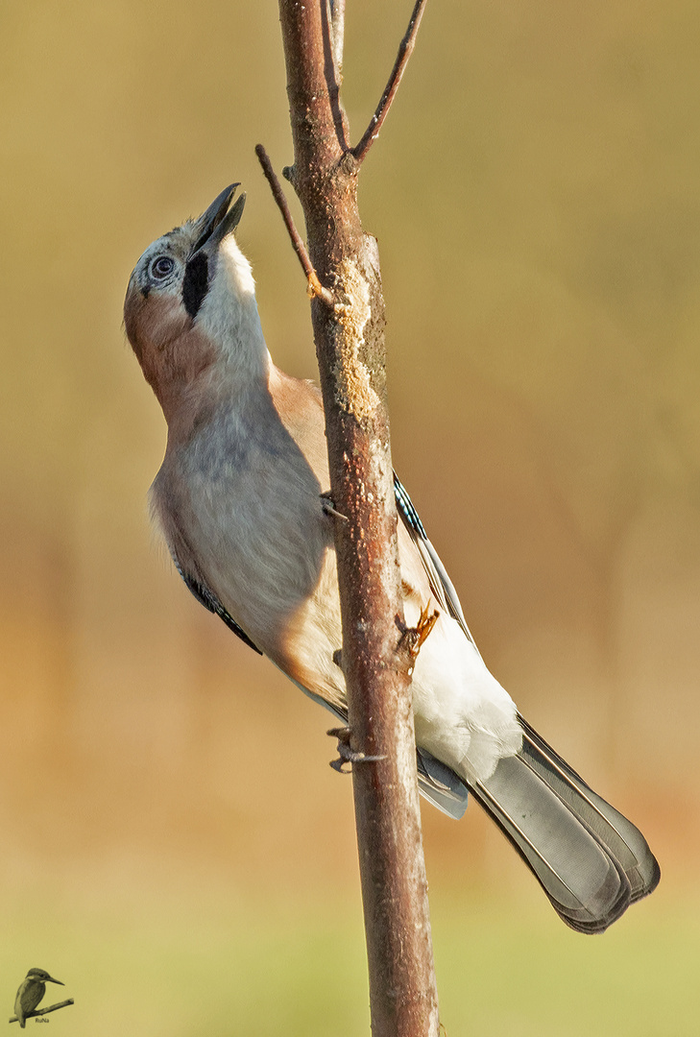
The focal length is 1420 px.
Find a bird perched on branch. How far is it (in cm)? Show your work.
Location: (290, 568)
Edge pixels: (130, 283), (607, 926)
Size in the image = √((607 − 130)² + (926 − 283)²) = 801 px
True size ≈ 31.0 cm
Distance from the camera = focal length × true size / size in the image = 1420 × 31.0 / 801 = 55.0 cm
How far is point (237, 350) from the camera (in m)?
0.539
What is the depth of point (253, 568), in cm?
52.8
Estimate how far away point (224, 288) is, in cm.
55.0
